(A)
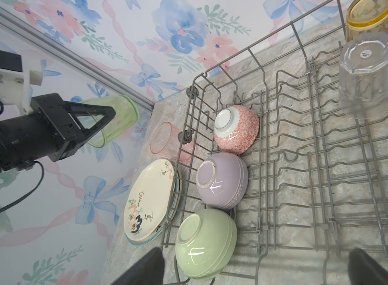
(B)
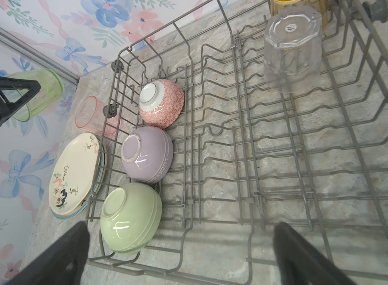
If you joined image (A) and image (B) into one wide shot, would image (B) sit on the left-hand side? no
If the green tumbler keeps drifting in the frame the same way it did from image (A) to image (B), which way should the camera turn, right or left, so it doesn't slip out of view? left
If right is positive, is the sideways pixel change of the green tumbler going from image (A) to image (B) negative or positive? negative
